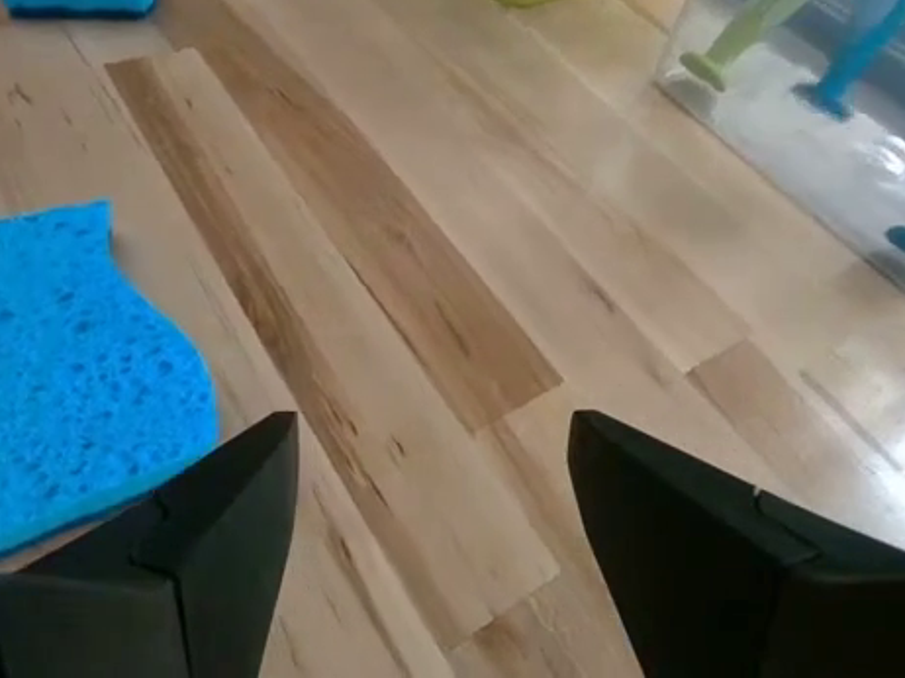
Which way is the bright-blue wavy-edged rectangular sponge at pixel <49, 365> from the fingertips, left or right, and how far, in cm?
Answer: 10.7 cm to the left.
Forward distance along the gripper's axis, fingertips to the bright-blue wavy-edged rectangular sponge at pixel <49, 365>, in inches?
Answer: 2.8 in.
